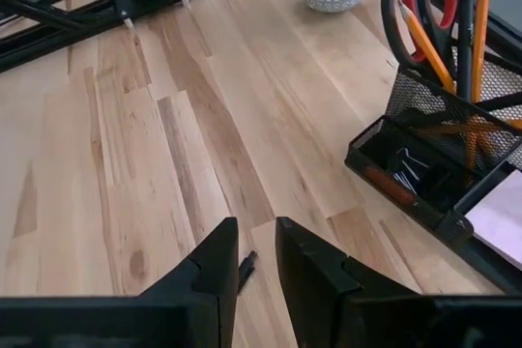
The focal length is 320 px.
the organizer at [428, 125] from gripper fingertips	9.4 in
